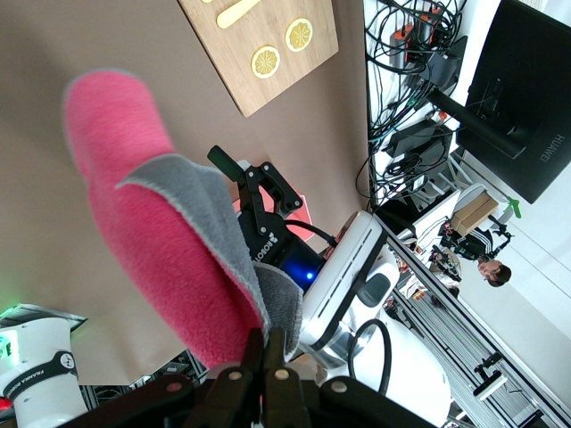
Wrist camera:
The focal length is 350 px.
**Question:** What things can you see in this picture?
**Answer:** There's a pink and grey cloth, robot arms, a wooden board with lemon slices, a monitor, tangled cables and people in the background.

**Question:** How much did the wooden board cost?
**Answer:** I can't tell from the photo.

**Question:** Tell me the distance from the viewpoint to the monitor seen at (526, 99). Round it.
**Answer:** 87 cm

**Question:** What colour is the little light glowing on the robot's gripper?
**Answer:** Blue.

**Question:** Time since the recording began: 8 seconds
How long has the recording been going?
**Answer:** 8 seconds.

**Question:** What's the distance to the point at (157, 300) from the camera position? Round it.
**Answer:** 18 cm

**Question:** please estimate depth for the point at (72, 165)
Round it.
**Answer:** 58 cm

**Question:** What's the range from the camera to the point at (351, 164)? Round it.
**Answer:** 113 cm

